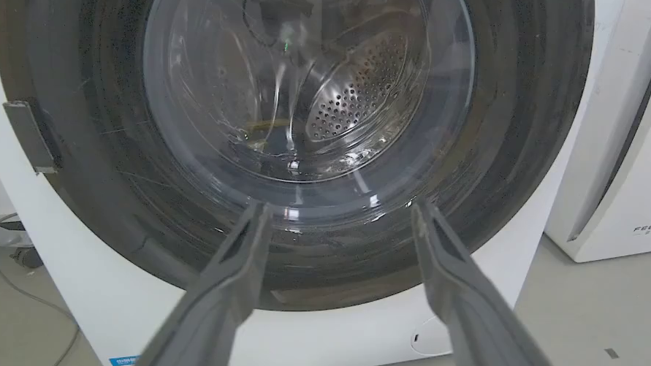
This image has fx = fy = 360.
Report the depth value at the washing machine door near (521, 121).
33.5 centimeters

Along the viewing direction, how far away is point (46, 187)?
34.3 centimeters

Guess how far point (161, 36) is from the lens.
31.2 centimeters

Tell me which of point (438, 249) and point (142, 20) is more distant from the lens.
point (142, 20)

From where this photo was taken, how far away is point (306, 352)?
51.6 centimeters

How far off is point (573, 162) from whoever took this picture?
74.1 centimeters

Give the 3D distance separating point (46, 187) and the washing machine door near (521, 121).
45.8 centimeters

Give the 3D distance separating point (306, 352) and point (632, 98).
71.2 centimeters

